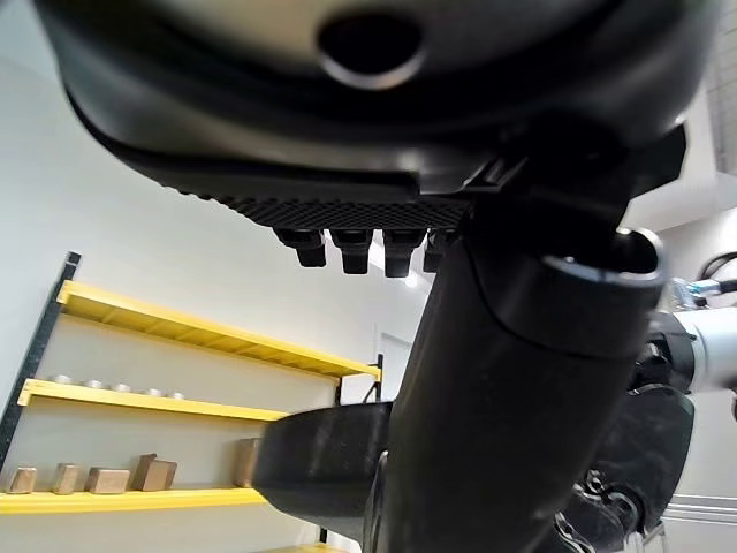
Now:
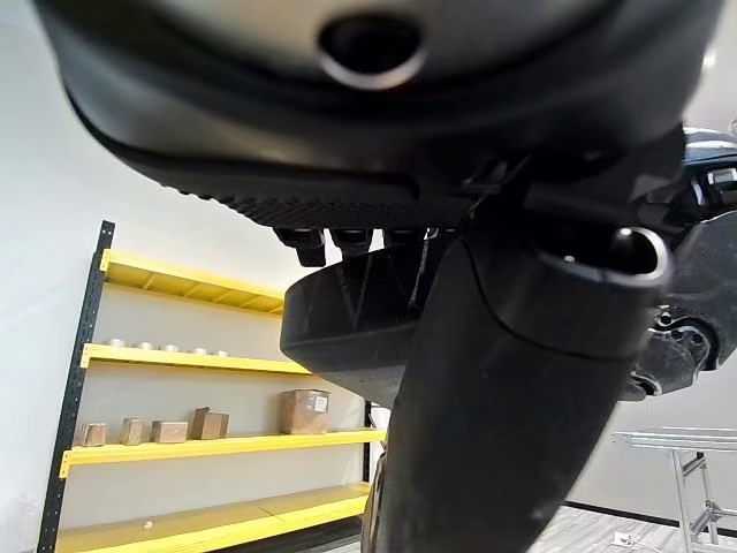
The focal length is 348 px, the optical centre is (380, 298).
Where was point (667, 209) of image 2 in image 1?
hidden
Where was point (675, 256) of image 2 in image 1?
hidden
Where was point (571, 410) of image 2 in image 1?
on the gripper
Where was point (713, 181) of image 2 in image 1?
hidden
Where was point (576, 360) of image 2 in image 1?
on the gripper
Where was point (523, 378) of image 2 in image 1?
on the gripper
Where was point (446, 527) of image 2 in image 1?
on the gripper
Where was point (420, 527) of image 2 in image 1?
on the gripper
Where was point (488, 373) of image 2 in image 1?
on the gripper
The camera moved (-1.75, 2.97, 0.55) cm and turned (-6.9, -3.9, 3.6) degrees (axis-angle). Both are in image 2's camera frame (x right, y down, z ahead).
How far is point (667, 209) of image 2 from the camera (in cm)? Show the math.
Same point in image 1: hidden, so can't triangulate
Estimated depth: about 17.9 cm
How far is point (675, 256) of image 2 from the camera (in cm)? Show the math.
Same point in image 1: hidden, so can't triangulate
Estimated depth: about 18.9 cm
